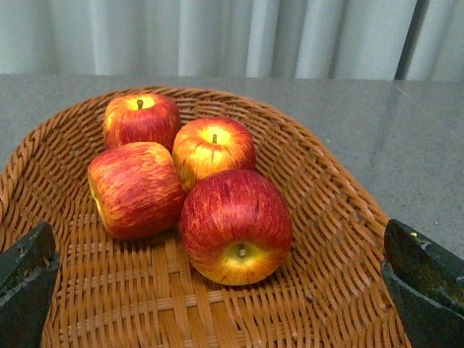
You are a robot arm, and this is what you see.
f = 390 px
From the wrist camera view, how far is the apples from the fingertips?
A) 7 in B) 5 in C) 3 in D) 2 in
B

